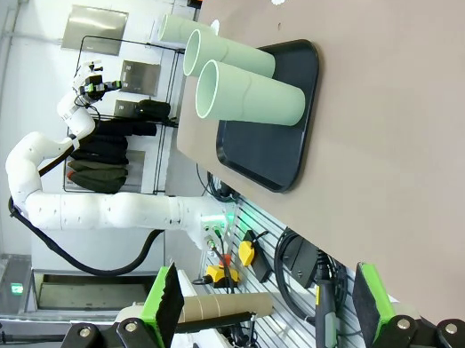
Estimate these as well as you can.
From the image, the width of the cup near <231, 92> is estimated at 7 cm.
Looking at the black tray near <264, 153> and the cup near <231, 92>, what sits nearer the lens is the cup.
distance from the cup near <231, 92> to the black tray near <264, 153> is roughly 20 cm
